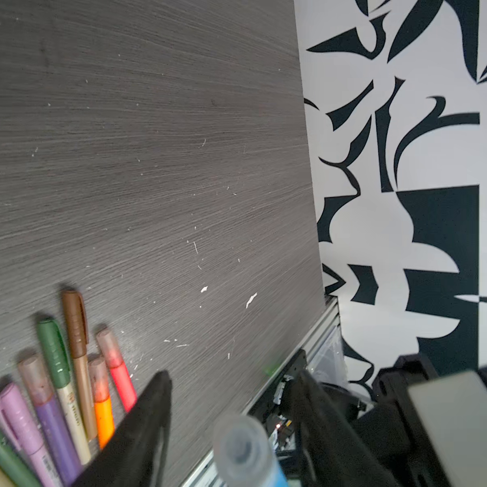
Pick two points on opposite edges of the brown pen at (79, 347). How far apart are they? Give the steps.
Actual span ~ 13.8 cm
Opposite edges: (70, 290), (95, 436)
Span in the image = sqrt((95 - 70)**2 + (436 - 290)**2) = 148 px
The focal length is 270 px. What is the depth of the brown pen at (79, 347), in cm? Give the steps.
Depth = focal length * actual span / span in the image = 270 * 13.8 / 148 = 25.2 cm
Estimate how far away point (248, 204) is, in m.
0.453
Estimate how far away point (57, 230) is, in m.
0.245
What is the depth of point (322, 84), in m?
0.622
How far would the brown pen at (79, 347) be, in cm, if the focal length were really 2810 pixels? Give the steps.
Depth = focal length * actual span / span in the image = 2810 * 13.8 / 148 = 262.0 cm
